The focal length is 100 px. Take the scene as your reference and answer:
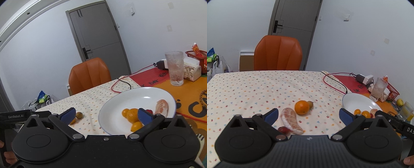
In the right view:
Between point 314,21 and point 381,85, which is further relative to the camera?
point 314,21

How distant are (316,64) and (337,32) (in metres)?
0.714

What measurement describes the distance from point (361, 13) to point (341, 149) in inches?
51.36

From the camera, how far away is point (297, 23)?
5.047ft

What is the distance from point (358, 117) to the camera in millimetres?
87

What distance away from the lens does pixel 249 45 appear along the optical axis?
54.44 inches

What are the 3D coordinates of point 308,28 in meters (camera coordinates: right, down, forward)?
(-0.026, -1.155, 1.672)

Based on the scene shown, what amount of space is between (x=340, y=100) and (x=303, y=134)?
22.9 centimetres

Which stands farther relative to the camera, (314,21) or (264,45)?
(314,21)

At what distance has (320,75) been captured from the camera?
1.900 ft

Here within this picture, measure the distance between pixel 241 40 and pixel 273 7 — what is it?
82.1cm

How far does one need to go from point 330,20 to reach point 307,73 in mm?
1296

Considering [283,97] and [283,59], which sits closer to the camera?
[283,97]

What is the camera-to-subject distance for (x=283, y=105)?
29.6cm

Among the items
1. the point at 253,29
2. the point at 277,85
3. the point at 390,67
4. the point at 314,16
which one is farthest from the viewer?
the point at 314,16

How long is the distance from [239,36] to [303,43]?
1301 mm

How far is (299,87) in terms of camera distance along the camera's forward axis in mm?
411

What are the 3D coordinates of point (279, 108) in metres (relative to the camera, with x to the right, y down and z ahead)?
(-0.092, 0.068, 0.278)

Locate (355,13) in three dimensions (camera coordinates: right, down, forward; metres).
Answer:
(0.577, -0.910, 0.845)

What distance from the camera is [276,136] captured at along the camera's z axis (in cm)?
6.1

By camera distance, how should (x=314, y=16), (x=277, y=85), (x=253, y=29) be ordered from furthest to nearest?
(x=314, y=16) > (x=253, y=29) > (x=277, y=85)

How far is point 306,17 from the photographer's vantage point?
1.519 meters

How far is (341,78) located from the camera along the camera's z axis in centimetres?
62.9
